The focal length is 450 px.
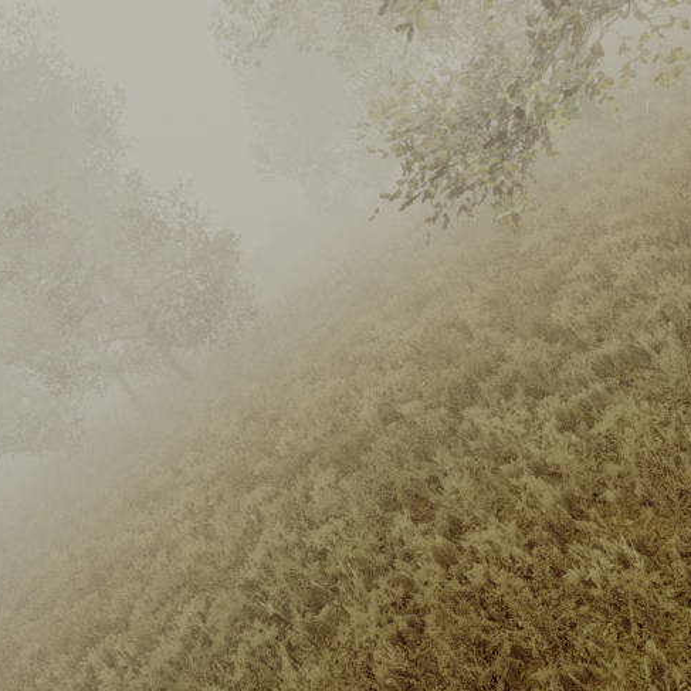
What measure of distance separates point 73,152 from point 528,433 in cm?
1713

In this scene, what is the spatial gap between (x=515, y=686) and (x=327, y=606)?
184 cm

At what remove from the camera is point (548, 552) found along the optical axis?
3785 millimetres

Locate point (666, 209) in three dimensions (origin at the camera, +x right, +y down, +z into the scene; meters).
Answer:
(4.19, -1.80, 6.15)

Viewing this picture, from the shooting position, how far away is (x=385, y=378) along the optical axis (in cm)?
706

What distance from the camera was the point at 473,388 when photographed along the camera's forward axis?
6.56 meters

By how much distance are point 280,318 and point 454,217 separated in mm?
6794

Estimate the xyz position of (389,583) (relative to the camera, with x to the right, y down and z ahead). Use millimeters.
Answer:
(403, 2252, 4422)

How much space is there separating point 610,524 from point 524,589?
1121 millimetres

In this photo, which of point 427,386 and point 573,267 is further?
point 573,267

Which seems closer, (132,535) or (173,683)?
(173,683)

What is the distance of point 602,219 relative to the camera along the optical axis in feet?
24.7

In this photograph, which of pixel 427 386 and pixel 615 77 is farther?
pixel 615 77

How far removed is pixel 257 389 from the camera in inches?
463

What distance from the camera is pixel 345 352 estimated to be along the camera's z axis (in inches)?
397

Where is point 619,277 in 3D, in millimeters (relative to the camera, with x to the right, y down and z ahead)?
(3233, -818, 5558)

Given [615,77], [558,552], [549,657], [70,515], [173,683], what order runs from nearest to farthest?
[549,657] < [558,552] < [173,683] < [70,515] < [615,77]

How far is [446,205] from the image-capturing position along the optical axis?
8.21m

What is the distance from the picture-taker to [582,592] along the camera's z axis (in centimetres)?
345

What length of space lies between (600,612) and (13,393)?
83.5 feet

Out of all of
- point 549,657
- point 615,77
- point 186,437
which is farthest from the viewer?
point 615,77

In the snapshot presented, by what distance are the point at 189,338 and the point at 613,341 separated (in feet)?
44.4

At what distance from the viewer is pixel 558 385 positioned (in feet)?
17.4
